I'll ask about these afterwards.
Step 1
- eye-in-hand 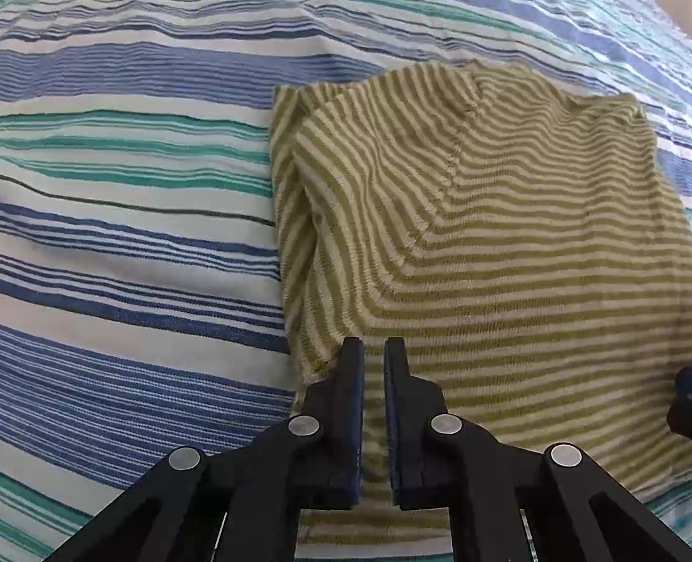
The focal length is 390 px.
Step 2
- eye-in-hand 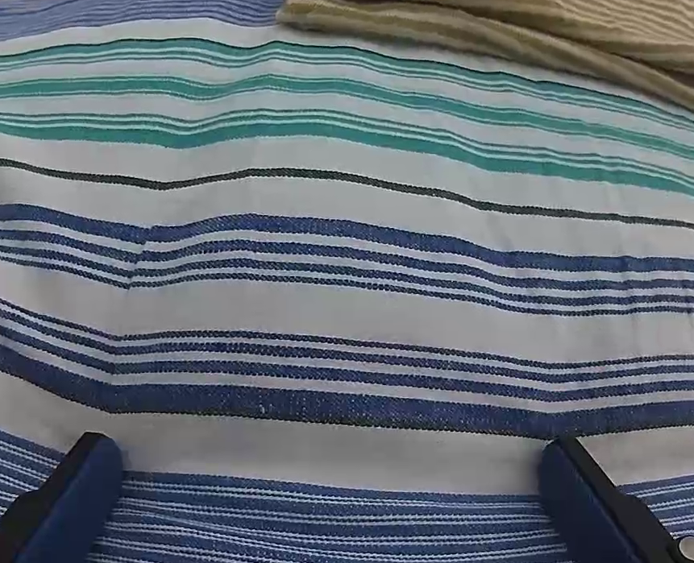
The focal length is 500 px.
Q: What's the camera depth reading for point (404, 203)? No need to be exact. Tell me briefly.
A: It's 12 cm away.
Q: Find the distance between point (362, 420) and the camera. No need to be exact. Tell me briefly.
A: 9 cm or so.
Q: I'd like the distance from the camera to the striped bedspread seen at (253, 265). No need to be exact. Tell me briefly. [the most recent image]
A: Estimated at 10 cm.
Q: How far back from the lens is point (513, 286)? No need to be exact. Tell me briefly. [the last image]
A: Roughly 11 cm.
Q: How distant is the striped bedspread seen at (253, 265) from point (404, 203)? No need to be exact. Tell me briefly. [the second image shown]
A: Just about 4 cm.
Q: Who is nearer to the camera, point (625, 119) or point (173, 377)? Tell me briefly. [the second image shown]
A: Point (173, 377), I think.
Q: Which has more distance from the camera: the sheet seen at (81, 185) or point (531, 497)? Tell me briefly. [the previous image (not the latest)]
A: It's the sheet seen at (81, 185).
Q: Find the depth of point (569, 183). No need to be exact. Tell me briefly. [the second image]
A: It's roughly 12 cm from the lens.
